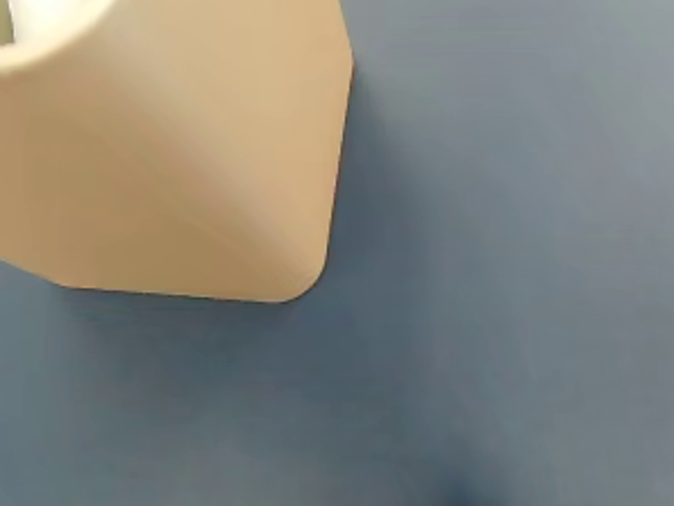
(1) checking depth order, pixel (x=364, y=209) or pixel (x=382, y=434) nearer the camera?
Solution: pixel (x=382, y=434)
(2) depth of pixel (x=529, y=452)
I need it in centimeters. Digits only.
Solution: 14.1
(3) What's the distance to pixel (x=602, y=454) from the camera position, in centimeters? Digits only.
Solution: 13.7
